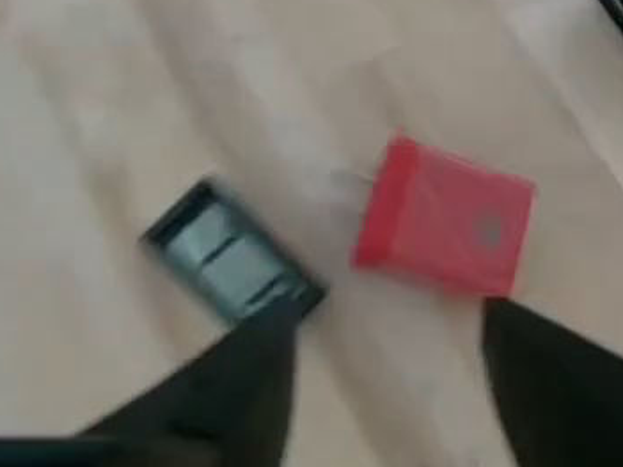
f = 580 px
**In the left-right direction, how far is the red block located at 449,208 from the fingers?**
Right 3.1 cm.

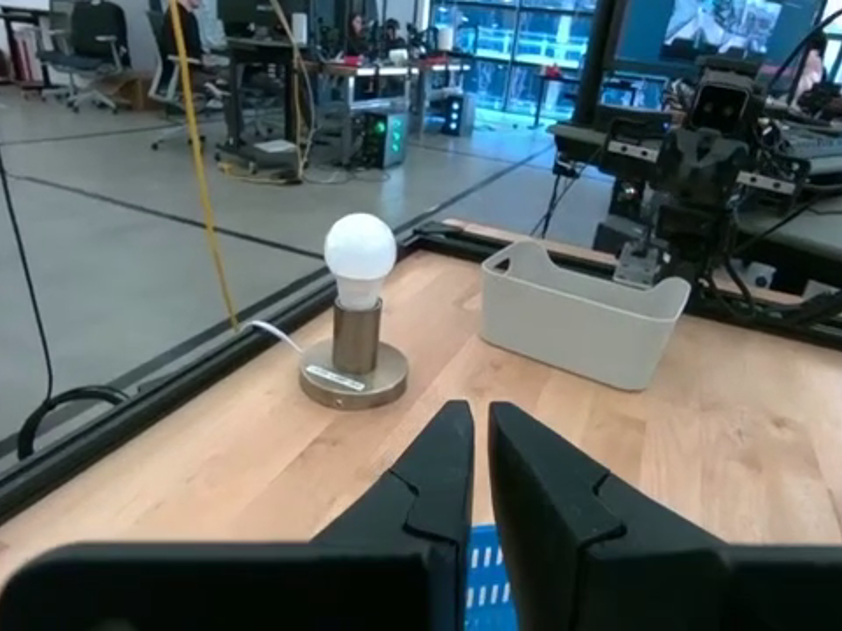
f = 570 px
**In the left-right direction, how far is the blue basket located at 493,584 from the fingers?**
Right 2.7 cm.

